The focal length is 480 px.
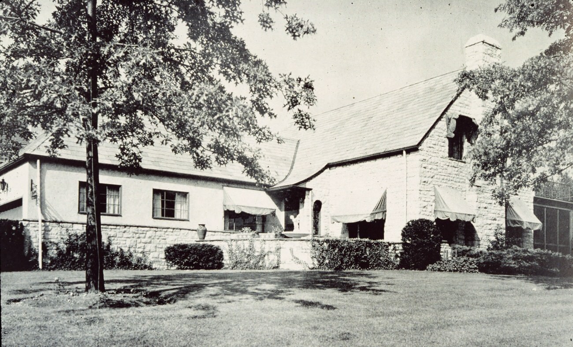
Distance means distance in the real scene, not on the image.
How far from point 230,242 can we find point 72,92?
10.9 meters

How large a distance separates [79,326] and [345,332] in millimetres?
3977

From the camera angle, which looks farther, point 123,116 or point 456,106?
point 456,106

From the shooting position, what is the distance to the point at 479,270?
59.1ft

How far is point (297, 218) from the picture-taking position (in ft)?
76.6

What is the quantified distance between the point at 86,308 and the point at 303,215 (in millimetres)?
15217

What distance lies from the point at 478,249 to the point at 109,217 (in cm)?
1497

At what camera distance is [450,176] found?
20.5 metres

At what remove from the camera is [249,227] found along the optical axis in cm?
2398

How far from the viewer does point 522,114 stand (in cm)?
1242

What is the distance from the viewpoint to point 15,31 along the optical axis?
9.22 meters

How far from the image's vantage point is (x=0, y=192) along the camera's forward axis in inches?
781

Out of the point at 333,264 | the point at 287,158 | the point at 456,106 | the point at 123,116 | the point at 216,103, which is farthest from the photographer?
the point at 287,158

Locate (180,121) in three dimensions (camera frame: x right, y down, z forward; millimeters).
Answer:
(-2178, -1060, 9766)

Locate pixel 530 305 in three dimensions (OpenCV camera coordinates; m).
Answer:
(5.13, 2.79, 10.06)

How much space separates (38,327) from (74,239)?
10.2m

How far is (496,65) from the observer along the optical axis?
13039 millimetres

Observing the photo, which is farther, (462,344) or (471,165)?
(471,165)

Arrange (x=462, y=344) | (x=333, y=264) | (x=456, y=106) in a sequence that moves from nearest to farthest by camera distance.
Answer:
(x=462, y=344), (x=333, y=264), (x=456, y=106)

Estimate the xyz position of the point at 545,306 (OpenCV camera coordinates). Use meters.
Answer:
(5.43, 2.79, 10.03)

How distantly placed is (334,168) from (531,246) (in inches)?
434

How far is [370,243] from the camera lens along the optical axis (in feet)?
58.6

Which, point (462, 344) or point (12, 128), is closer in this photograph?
point (462, 344)
